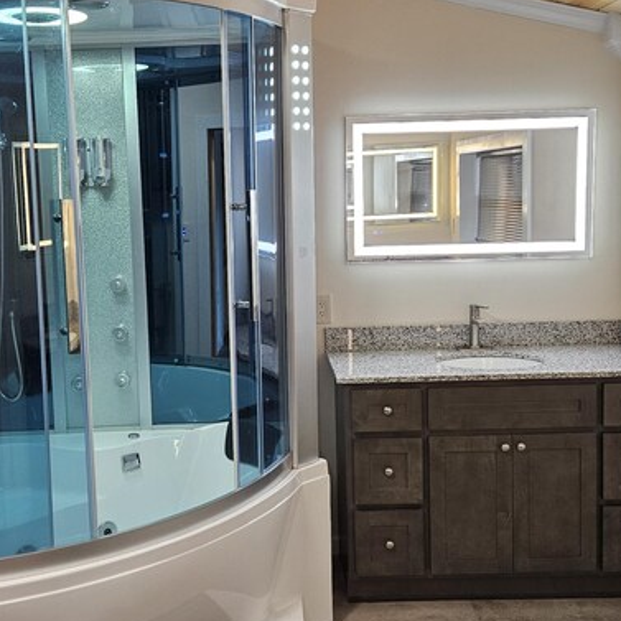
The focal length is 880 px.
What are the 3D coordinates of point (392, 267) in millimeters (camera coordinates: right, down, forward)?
(347, -183, 3779)

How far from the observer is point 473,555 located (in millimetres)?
3451

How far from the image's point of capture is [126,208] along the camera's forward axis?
279cm

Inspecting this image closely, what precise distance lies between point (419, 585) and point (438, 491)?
0.40 meters

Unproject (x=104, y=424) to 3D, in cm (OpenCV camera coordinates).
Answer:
(-65, 36, 275)

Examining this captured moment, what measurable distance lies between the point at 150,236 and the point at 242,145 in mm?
428

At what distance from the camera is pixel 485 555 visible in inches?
136

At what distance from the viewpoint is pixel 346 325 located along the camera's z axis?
12.5 ft

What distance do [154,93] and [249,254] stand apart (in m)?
0.61

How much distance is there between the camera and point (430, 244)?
3.80 meters

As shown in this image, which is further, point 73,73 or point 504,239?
point 504,239

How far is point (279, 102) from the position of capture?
3.04 m

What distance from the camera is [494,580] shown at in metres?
3.51

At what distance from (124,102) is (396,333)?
1.61m

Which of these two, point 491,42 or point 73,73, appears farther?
point 491,42

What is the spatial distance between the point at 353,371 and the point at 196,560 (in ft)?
3.50

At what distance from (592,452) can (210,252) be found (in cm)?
165

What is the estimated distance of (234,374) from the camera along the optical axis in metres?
2.96

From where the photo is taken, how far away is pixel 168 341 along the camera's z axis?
9.75 feet

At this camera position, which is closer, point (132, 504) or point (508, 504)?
point (132, 504)

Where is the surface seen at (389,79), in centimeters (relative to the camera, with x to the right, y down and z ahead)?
(33, -96, 367)
